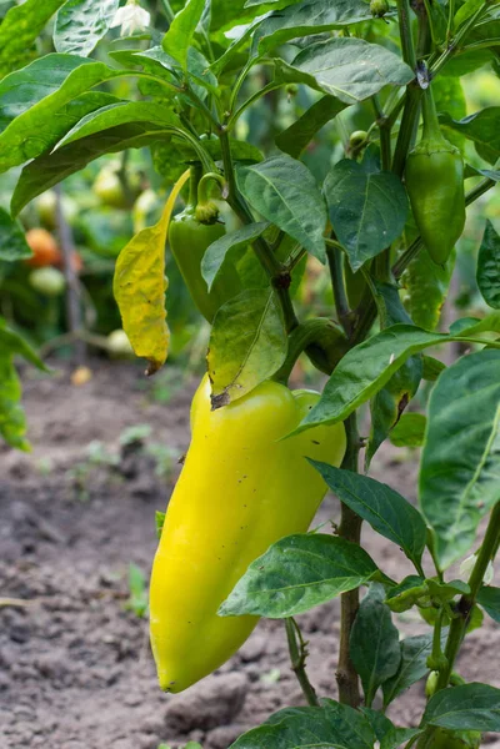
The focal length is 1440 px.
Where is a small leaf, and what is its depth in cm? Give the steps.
Position in the image: (145, 287)
Edges: (148, 372), (188, 170)
Size in pixels = sqrt((188 - 148)**2 + (372 - 170)**2) = 206 px
True size ~ 8.2 cm
Depth = focal length * true size / size in pixels = 1440 * 8.2 / 206 = 57.3 cm
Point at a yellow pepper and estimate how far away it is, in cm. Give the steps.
Position in the image: (230, 519)
Edges: (163, 687), (285, 387)
Size in pixels = sqrt((285 - 163)**2 + (687 - 387)**2) = 324 px
True size ~ 12.1 cm
Depth = focal length * true size / size in pixels = 1440 * 12.1 / 324 = 53.8 cm
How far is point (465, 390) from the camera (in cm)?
43.7
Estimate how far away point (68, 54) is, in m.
0.510
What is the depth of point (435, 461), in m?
0.415
